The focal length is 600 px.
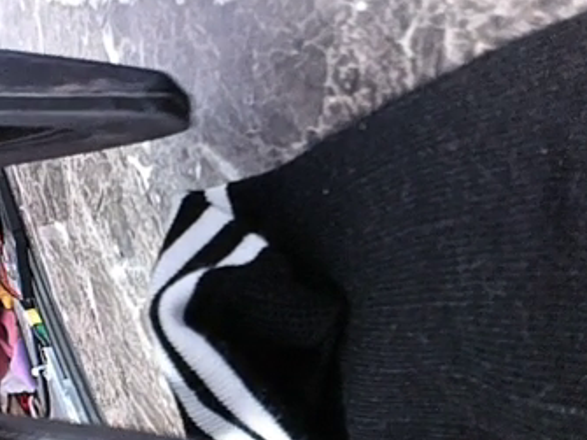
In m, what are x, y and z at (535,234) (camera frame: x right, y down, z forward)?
(0.024, 0.001, 0.056)

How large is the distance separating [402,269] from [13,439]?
0.068 m

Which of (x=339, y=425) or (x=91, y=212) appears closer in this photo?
(x=339, y=425)

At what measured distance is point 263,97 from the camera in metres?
0.095

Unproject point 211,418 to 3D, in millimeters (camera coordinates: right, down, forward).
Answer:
(-13, 30, 87)

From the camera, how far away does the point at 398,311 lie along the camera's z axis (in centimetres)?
7.4

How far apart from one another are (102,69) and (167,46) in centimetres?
4.8

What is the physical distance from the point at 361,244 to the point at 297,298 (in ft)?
0.041

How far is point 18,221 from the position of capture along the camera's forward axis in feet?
1.381

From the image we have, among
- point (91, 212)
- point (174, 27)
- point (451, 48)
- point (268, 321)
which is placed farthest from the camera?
point (91, 212)

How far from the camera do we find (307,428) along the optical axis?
0.277 ft

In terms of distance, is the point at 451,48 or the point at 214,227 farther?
the point at 214,227

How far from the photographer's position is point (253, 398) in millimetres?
83

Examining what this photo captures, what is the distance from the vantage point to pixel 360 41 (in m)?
0.074

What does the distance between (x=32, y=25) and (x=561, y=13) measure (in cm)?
26.0

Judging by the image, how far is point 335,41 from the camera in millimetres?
78

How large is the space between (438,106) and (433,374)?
0.032 m

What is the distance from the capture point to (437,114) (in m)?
0.064

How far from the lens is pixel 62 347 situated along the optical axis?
0.365m

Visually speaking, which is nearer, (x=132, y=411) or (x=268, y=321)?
(x=268, y=321)

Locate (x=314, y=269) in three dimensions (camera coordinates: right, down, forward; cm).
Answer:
(0.3, 0.7, 8.7)

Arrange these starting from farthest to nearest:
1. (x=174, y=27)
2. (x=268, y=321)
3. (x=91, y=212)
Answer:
(x=91, y=212) → (x=174, y=27) → (x=268, y=321)

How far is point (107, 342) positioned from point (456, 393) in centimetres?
19.7
